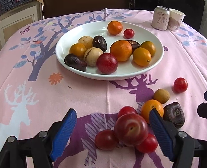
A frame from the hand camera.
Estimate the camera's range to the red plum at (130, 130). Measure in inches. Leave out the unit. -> 4.7
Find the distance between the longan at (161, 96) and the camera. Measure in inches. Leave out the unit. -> 6.9
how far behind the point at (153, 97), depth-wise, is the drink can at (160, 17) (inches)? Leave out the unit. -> 5.9
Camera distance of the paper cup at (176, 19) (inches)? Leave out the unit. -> 13.6
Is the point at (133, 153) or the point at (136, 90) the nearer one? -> point at (133, 153)
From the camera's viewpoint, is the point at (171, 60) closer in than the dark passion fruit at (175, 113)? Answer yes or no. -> No
